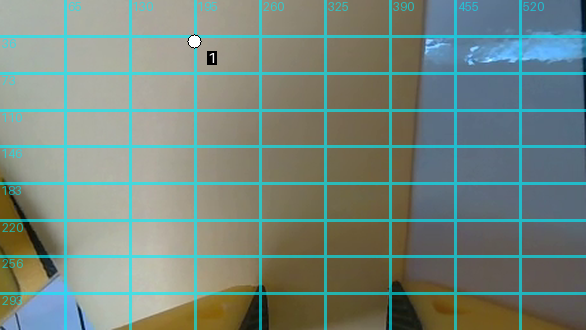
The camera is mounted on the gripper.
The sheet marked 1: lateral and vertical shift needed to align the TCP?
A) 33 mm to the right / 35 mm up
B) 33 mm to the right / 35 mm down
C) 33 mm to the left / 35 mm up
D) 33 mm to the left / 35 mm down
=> C
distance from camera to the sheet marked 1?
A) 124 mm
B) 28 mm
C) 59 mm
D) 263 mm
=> A
